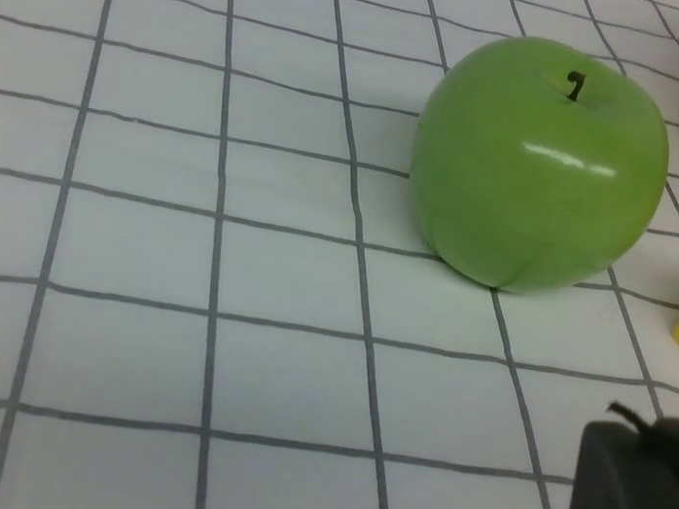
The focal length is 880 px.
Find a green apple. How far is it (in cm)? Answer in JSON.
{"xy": [539, 152], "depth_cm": 24.7}
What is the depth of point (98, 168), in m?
0.27
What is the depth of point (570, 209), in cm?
25.0
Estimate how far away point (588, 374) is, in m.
0.28
